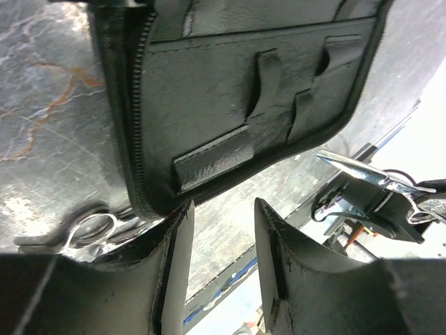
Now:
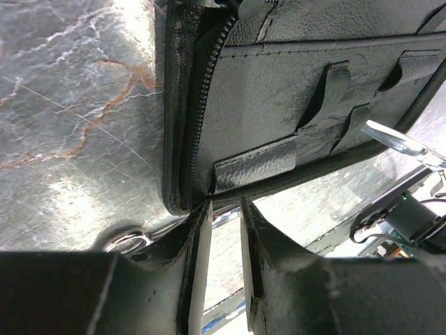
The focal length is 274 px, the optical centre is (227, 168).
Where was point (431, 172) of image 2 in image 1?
[376, 148]
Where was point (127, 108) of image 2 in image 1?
[71, 108]
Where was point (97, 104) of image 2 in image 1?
[40, 105]
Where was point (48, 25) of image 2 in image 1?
out of view
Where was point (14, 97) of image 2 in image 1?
out of view
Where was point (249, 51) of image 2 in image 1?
[179, 45]
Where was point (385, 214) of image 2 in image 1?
[341, 192]
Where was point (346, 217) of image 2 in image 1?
[305, 198]
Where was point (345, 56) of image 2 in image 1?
[272, 44]
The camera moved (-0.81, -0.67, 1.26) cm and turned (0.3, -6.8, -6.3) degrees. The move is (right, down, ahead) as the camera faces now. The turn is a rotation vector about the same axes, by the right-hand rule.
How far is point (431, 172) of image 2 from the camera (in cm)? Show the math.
In image 1: (376, 148)
Lens distortion: small
With the camera's turn undone = (376, 148) rotated by (-0.3, 6.8, 6.3) degrees = (423, 168)
Shift in x = 423 - 431 = -8 px, too small to triangulate
Depth: about 50.1 cm
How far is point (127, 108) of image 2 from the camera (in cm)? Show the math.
In image 1: (71, 108)
Lens distortion: small
With the camera's turn undone = (71, 108) rotated by (-0.3, 6.8, 6.3) degrees = (118, 99)
Shift in x = 118 - 127 = -9 px, too small to triangulate
Depth: about 9.4 cm
